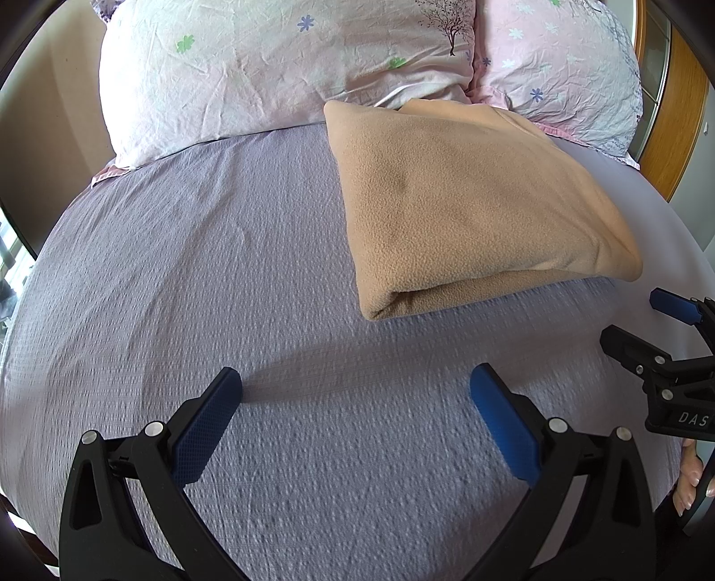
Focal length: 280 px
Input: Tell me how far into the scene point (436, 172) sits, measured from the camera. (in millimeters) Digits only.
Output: 118
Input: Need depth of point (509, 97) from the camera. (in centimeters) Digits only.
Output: 26.9
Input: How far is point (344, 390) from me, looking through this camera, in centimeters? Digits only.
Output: 10.0
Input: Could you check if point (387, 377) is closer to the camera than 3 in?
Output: Nope.
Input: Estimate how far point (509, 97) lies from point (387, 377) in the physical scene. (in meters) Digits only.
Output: 0.403
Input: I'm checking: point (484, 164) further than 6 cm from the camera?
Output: Yep.
